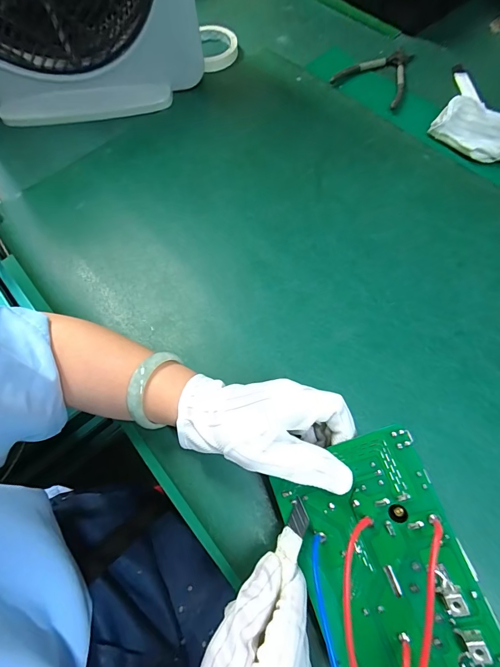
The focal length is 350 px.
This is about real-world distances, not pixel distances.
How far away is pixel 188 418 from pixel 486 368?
0.30 meters

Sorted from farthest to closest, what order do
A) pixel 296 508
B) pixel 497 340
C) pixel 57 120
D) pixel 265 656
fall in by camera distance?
1. pixel 57 120
2. pixel 497 340
3. pixel 296 508
4. pixel 265 656

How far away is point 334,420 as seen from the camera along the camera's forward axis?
0.26m

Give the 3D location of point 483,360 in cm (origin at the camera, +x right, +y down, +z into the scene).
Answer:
(24.0, 2.8, 35.7)

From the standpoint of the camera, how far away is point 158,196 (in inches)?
17.78

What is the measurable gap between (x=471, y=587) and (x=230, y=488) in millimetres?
188

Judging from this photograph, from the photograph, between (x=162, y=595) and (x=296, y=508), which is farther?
(x=162, y=595)

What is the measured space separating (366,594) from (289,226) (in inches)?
14.54

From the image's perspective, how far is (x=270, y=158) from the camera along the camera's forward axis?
18.78 inches

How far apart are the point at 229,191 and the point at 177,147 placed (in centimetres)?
11.4

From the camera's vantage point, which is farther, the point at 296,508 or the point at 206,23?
the point at 206,23

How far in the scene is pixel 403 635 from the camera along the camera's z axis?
0.22 meters

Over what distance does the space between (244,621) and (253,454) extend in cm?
10.6

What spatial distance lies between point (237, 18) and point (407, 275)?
21.80 inches

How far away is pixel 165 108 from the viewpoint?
524 mm

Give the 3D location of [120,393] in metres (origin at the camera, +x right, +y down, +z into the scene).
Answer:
(-0.113, 0.053, 0.303)

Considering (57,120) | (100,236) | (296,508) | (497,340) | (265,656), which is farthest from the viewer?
(57,120)

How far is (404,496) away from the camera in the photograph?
23.5 centimetres

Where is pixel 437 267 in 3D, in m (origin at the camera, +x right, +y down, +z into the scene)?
(0.220, -0.078, 0.409)

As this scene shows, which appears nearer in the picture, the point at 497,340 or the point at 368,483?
the point at 368,483

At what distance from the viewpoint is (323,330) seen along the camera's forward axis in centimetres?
37.6

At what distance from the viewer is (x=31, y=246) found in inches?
17.28

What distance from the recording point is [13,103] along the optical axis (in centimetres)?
51.8
